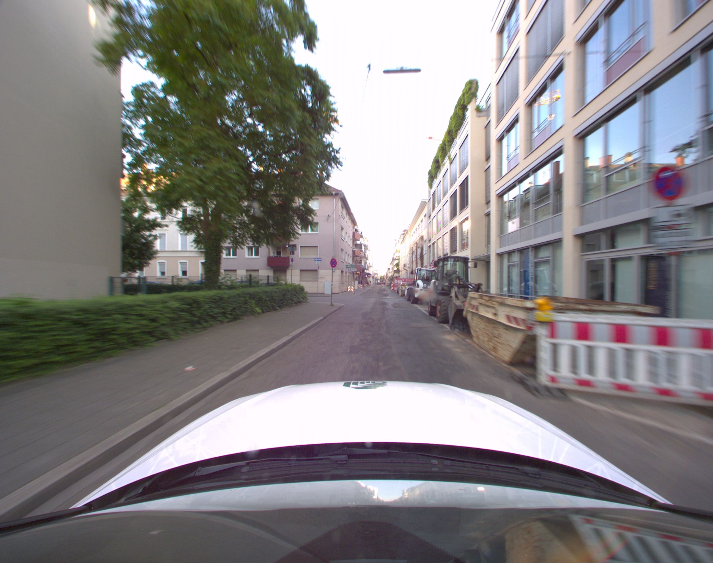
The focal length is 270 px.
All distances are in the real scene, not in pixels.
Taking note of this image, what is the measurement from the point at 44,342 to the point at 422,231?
1679 inches

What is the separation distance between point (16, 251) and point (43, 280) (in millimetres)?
1151

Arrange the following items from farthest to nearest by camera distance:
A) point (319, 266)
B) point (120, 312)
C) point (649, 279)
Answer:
point (319, 266), point (649, 279), point (120, 312)

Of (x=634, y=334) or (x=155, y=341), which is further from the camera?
(x=155, y=341)

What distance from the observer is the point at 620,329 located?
11.3 ft

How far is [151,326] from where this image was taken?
589cm

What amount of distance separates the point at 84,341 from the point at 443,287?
34.7 ft

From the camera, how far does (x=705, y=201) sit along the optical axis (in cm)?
556

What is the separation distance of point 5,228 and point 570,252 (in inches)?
645

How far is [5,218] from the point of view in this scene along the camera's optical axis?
260 inches

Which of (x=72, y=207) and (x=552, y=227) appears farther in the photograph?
(x=552, y=227)

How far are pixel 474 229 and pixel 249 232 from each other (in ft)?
51.4

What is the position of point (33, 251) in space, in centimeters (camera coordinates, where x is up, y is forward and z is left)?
(77, 739, 907)

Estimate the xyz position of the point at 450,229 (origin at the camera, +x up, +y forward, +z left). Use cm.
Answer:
(486, 2599, -866)

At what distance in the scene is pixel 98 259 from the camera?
10129mm

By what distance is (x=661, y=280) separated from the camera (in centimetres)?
668

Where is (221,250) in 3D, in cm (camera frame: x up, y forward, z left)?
(142, 1297, 680)

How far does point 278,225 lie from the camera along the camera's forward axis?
1426cm

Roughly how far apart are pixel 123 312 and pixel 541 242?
13989mm

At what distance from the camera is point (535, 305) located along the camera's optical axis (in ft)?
14.0

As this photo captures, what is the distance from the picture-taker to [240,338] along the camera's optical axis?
257 inches

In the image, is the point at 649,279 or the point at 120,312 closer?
the point at 120,312

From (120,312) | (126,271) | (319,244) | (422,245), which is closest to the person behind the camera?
(120,312)
